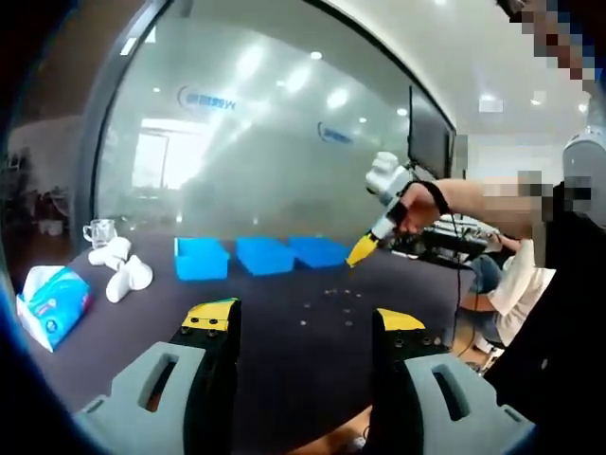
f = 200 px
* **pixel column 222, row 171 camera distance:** 677 mm
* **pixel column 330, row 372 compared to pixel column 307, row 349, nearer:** pixel column 330, row 372
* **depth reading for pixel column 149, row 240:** 518 mm
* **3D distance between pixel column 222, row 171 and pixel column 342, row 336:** 659 mm
